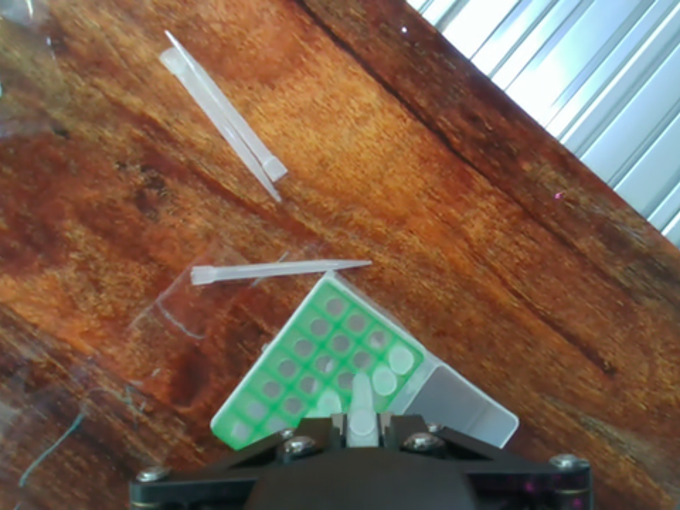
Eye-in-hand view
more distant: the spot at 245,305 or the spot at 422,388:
the spot at 245,305
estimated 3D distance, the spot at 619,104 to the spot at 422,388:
311 mm
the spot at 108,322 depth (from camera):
549 mm
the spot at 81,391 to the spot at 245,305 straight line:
154 mm
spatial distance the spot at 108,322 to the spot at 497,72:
392 mm
